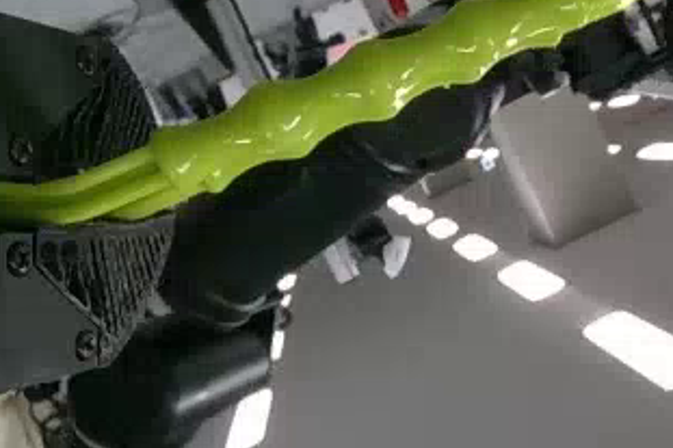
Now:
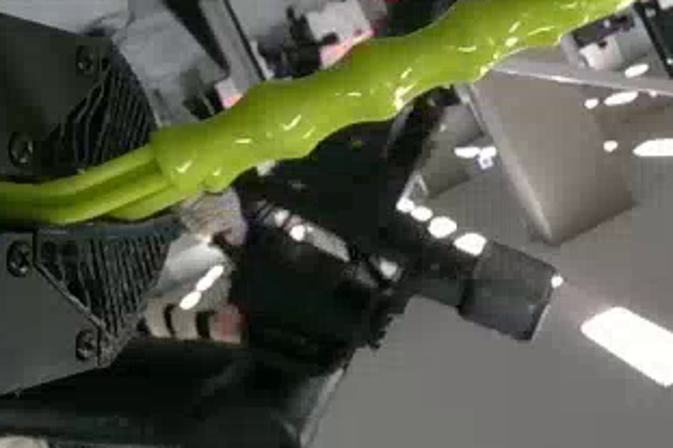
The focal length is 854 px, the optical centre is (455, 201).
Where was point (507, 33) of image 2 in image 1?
moved
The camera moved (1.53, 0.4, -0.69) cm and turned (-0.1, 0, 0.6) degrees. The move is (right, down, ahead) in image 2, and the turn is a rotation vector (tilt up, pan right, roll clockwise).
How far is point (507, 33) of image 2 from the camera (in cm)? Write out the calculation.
In image 1: it moved, so can't triangulate
Depth ≈ 15.8 cm
